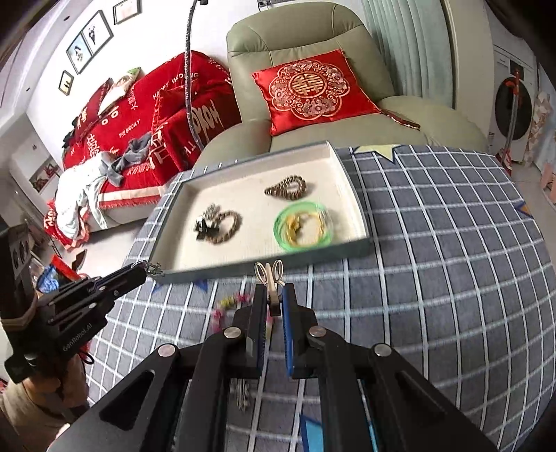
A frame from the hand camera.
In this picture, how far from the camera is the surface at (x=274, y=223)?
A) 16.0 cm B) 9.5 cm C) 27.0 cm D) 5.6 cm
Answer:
C
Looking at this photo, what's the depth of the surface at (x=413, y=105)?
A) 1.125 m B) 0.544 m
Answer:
B
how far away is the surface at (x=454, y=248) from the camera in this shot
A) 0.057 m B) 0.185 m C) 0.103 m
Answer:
B
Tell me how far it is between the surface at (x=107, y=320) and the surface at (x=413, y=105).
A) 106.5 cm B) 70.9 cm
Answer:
A
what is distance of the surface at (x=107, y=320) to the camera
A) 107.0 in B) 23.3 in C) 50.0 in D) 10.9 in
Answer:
D
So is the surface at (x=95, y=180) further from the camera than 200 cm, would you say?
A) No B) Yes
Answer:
A
